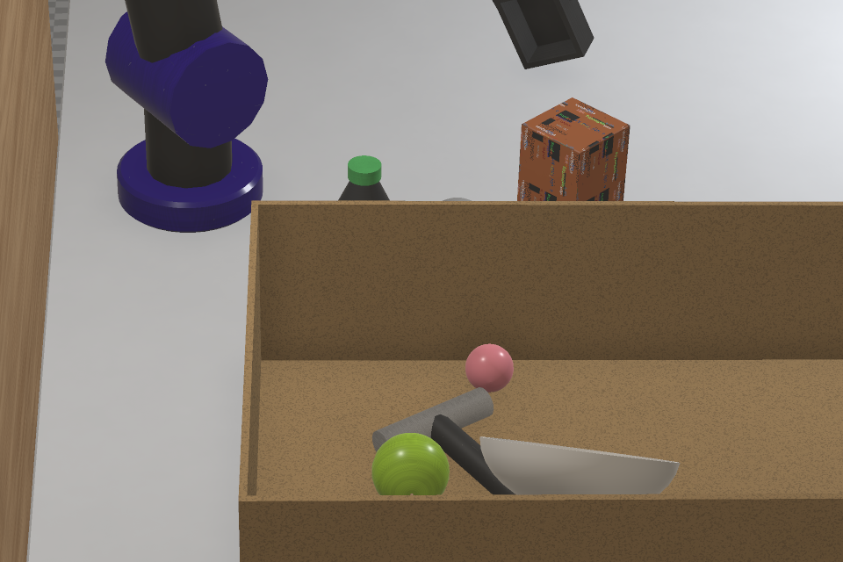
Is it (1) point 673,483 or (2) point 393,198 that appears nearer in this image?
(1) point 673,483

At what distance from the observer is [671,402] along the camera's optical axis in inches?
79.95

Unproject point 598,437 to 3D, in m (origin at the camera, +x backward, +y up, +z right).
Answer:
(-1.987, -0.136, 0.153)

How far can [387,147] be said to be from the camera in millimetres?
2382

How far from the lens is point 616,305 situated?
2.046 metres

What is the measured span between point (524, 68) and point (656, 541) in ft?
3.035

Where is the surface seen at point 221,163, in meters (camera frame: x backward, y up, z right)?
(-2.246, 0.115, -0.195)

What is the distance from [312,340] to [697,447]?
0.356 metres

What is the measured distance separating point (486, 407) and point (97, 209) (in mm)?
504

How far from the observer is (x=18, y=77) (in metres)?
2.359

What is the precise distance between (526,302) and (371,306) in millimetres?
137

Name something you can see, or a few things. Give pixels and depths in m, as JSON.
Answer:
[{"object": "bowl", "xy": [573, 469], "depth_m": 1.772}]

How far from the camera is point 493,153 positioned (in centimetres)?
237.7

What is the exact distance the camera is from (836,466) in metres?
1.962

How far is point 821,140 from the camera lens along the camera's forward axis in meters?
2.415

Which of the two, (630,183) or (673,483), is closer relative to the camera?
(673,483)

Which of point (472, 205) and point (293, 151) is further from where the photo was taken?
point (293, 151)

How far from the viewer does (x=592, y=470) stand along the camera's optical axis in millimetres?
1771
